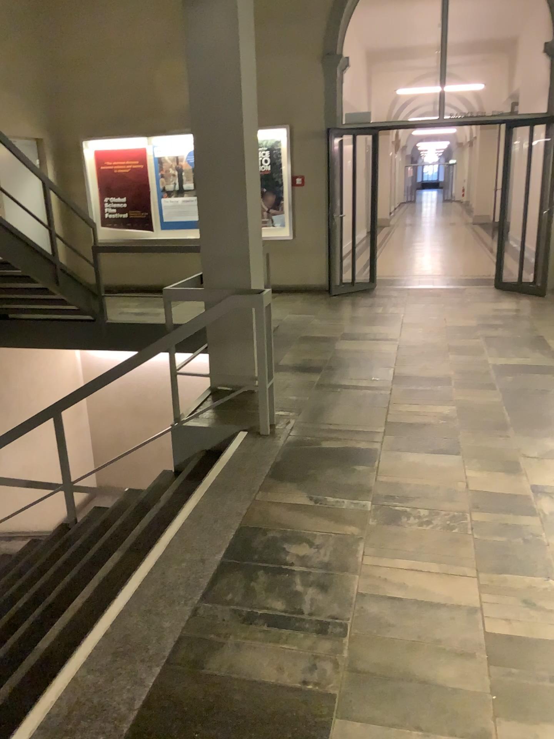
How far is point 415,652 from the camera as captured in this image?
6.69 ft

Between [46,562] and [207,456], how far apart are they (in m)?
1.13

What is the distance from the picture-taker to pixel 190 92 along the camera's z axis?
417 cm

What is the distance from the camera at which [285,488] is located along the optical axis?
10.5 ft

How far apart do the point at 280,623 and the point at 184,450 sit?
1.97 m

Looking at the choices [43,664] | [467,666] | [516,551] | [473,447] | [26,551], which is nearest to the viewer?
[467,666]

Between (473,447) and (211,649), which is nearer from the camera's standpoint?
(211,649)

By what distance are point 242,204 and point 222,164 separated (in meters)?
0.31

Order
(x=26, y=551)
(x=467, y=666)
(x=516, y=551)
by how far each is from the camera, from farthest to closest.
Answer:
1. (x=26, y=551)
2. (x=516, y=551)
3. (x=467, y=666)

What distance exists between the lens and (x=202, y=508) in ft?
9.88

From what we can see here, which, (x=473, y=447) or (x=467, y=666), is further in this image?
(x=473, y=447)

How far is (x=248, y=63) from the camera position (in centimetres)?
420

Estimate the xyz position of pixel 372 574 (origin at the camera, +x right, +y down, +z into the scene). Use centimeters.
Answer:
(39, 85, 245)

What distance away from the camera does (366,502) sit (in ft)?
9.88

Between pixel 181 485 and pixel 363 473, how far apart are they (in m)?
1.07

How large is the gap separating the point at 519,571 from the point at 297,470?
1.29 metres

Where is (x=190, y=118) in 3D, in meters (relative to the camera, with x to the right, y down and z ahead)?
(-0.59, -1.69, 4.26)

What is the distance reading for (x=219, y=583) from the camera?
2430 millimetres

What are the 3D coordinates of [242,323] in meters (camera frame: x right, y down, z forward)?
(-0.25, -0.28, 4.50)

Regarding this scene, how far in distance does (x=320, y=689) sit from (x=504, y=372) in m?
3.45

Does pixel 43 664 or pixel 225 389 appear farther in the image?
pixel 225 389

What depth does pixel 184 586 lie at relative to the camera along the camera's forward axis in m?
2.42

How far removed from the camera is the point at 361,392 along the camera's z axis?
14.9 feet
